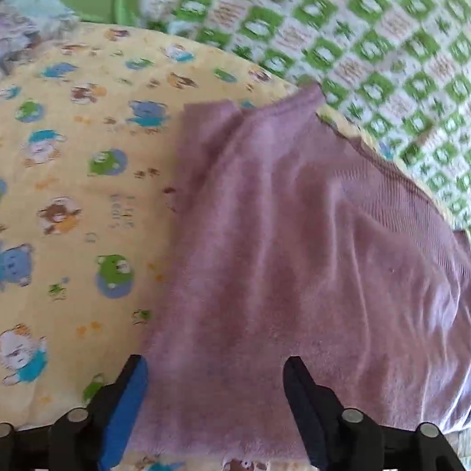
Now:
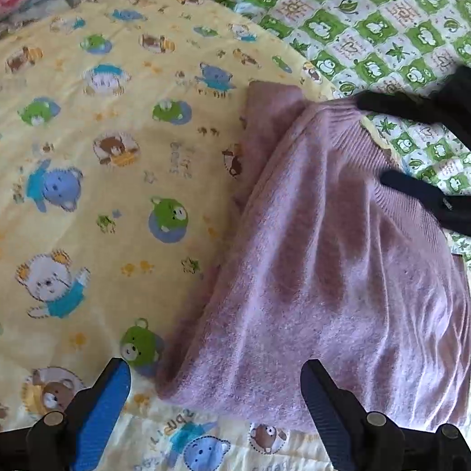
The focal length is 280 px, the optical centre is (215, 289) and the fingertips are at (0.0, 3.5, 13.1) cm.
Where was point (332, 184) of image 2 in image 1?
[285, 195]
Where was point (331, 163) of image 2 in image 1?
[282, 172]
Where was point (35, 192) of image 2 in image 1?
out of view
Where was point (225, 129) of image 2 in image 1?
[163, 166]
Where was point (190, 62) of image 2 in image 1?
[120, 104]
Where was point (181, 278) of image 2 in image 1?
[132, 330]
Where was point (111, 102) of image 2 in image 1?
[48, 168]
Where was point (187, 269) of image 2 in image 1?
[138, 321]
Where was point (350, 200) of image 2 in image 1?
[309, 208]
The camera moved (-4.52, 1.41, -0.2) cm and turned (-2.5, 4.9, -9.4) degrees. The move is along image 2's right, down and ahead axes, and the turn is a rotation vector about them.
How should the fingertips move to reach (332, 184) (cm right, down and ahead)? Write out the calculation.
Match in image 1: (285, 195)
Lens distortion: too large to triangulate
Depth ≈ 19.3 cm
Right of the camera ≈ 9.1 cm
Down from the camera ≈ -8.1 cm
Offset = (right, down, depth) − fingertips = (9.1, -8.1, 19.3) − (0.0, 3.5, 13.1) = (9.1, -11.6, 6.2) cm
Between the fingers? no
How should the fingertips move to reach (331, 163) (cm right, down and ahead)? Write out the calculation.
Match in image 1: (282, 172)
Lens distortion: too large to triangulate
Depth ≈ 19.6 cm
Right of the camera ≈ 9.4 cm
Down from the camera ≈ -10.1 cm
Offset = (right, down, depth) − fingertips = (9.4, -10.1, 19.6) − (0.0, 3.5, 13.1) = (9.4, -13.6, 6.5) cm
Between the fingers? no
